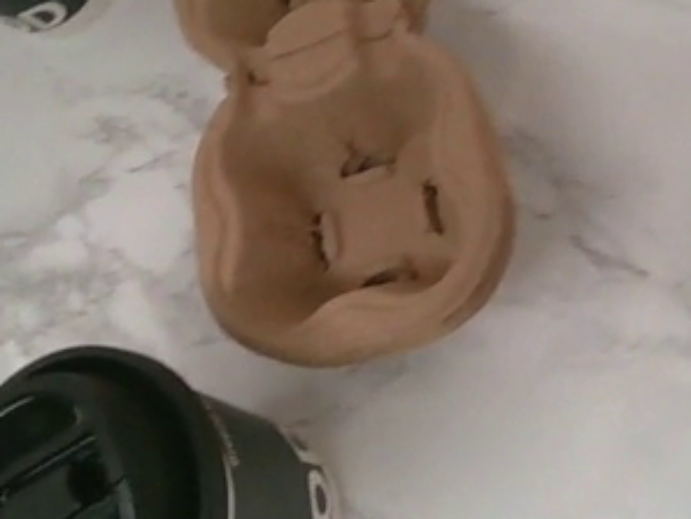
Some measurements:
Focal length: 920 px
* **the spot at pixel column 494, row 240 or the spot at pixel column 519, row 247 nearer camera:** the spot at pixel column 494, row 240
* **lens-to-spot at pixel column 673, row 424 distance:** 11 inches
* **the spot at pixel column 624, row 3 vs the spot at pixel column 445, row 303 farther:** the spot at pixel column 624, row 3
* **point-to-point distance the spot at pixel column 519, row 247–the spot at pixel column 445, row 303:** 3 inches
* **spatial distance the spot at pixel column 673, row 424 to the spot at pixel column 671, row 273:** 2 inches
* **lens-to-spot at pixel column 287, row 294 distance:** 13 inches
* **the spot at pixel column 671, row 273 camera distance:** 12 inches
